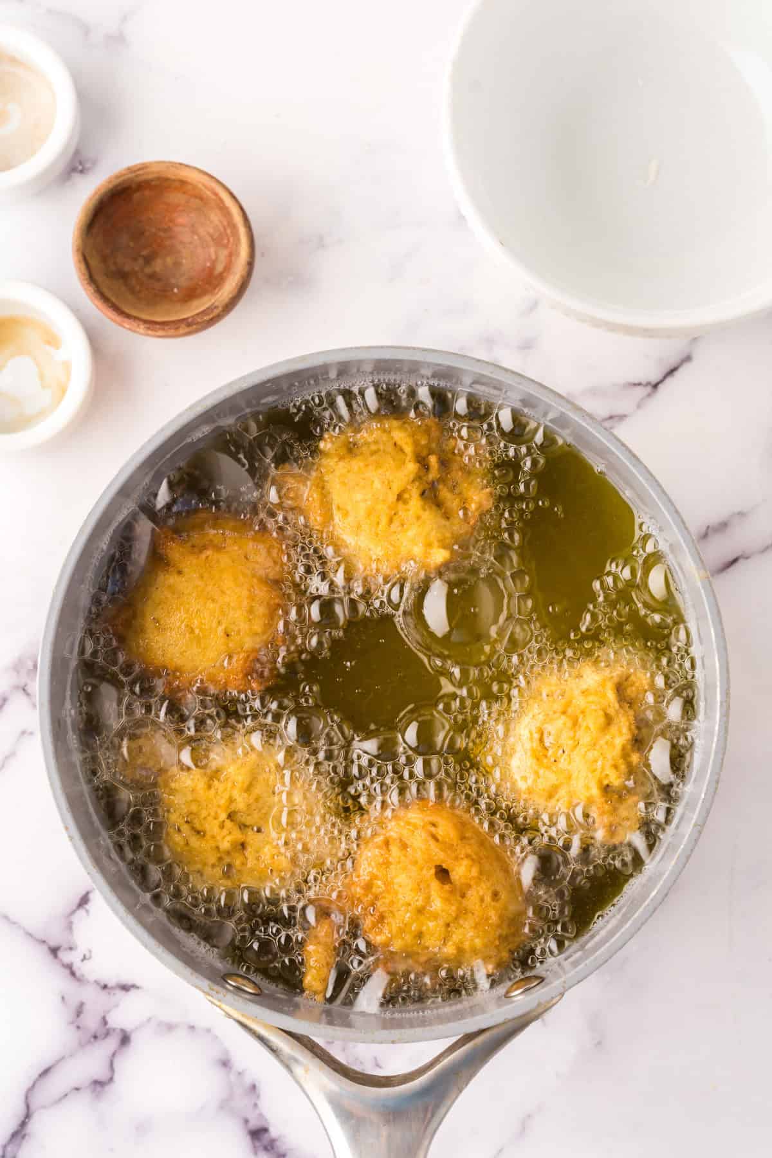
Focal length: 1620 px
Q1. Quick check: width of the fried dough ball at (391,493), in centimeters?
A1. 6.4 centimetres

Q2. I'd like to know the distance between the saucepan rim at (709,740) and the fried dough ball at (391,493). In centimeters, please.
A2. 12.2 centimetres

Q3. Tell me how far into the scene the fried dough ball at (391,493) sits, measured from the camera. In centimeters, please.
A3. 50.4 centimetres

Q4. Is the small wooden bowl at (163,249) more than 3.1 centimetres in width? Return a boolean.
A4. true

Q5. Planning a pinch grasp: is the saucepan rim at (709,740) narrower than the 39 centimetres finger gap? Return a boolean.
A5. true

